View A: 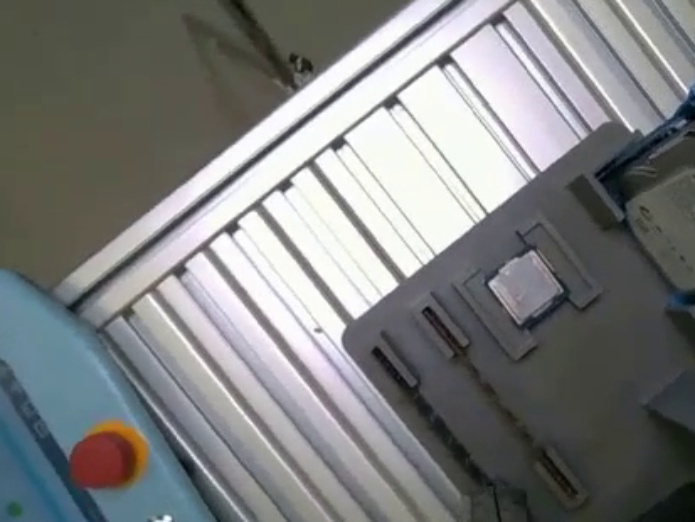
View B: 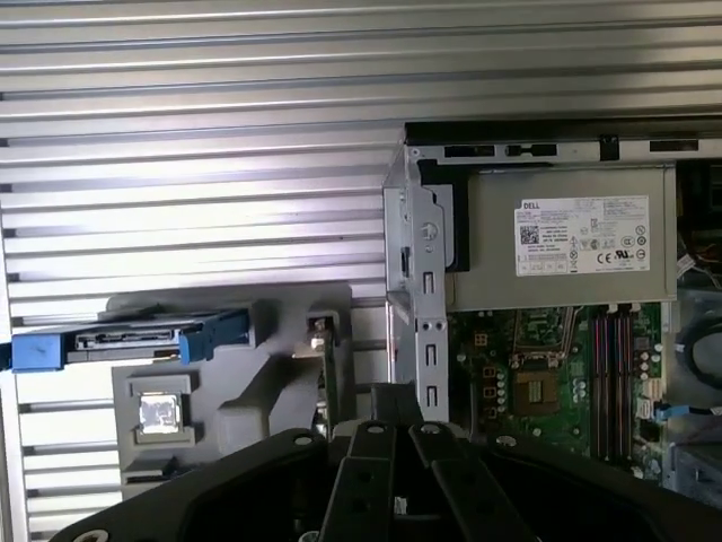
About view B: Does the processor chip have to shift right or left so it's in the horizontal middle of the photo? right
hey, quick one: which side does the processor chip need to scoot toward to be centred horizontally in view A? left
